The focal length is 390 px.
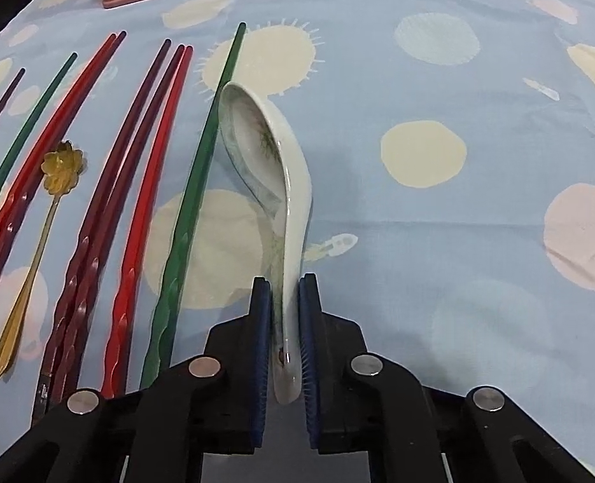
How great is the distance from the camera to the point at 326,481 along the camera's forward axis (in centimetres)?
10.2

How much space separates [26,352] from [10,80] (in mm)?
235

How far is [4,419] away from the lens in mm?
118

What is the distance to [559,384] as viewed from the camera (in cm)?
10.2

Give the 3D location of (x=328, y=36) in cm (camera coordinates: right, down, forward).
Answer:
(1.7, -10.9, 19.1)

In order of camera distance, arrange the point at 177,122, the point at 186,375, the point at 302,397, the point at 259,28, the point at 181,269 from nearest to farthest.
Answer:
the point at 186,375 < the point at 302,397 < the point at 181,269 < the point at 177,122 < the point at 259,28

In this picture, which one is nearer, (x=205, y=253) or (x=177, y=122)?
(x=205, y=253)

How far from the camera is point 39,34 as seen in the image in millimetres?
267

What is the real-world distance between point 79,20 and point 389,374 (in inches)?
13.78

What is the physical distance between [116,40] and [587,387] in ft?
1.032

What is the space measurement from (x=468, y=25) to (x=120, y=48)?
22.0cm

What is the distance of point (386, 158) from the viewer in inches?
5.92

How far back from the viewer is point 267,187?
148mm

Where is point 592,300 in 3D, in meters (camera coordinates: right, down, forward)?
(0.105, 0.025, 0.111)

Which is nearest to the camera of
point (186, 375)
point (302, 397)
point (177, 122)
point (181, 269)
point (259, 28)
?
point (186, 375)

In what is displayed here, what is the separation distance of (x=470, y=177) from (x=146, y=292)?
5.12 inches

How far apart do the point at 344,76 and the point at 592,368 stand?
16.3cm

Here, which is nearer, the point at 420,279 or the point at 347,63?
the point at 420,279

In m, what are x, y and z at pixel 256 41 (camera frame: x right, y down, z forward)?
(-0.023, -0.110, 0.198)

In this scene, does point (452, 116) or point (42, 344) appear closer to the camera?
point (42, 344)

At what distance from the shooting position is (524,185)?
135mm

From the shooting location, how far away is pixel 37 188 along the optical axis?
0.172 m

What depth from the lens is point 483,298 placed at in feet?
0.393
